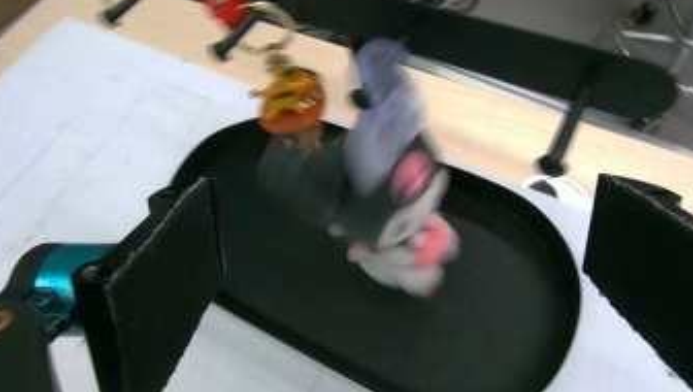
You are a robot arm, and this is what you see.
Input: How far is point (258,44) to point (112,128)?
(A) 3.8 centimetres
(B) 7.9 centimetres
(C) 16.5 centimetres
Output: (C) 16.5 centimetres
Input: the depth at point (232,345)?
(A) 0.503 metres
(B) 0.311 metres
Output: (B) 0.311 metres
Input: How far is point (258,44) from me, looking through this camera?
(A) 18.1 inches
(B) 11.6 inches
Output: (A) 18.1 inches
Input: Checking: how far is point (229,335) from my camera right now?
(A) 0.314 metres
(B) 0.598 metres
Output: (A) 0.314 metres
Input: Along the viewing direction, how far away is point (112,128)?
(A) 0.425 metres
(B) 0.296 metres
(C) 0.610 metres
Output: (A) 0.425 metres
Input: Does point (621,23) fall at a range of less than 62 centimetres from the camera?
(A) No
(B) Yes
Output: (A) No
